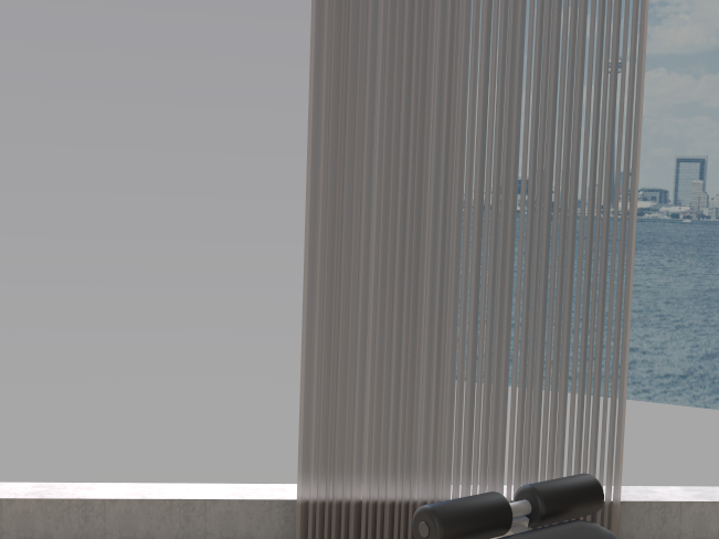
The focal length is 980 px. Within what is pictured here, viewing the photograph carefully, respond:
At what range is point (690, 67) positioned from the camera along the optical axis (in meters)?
30.8

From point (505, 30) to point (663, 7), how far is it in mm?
30322

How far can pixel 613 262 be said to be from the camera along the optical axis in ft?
10.8

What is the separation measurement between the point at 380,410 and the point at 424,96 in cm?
105

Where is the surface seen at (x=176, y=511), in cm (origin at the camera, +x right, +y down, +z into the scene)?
(-62, 82, 330)

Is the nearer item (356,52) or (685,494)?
(356,52)

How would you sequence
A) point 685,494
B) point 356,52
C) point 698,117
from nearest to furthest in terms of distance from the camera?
point 356,52, point 685,494, point 698,117

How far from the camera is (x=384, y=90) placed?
3.18 m

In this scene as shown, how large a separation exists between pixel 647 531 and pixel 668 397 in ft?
97.6

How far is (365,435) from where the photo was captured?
3250mm

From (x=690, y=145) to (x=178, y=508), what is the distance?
99.0 feet

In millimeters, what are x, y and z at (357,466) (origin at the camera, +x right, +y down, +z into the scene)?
(-7, 659, 3264)

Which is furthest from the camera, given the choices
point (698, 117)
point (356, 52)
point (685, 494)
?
point (698, 117)

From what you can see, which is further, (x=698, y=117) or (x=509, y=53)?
(x=698, y=117)

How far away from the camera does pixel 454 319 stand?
3.26 metres

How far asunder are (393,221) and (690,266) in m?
29.8

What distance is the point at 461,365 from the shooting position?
3262mm

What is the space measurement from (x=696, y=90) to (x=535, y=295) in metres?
29.9

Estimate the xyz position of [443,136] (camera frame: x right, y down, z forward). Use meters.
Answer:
(0.27, -0.43, 3.20)

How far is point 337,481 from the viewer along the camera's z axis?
326 centimetres

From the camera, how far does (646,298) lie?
3173cm

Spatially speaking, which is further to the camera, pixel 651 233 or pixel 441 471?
pixel 651 233

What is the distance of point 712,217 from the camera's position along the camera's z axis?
30.7m
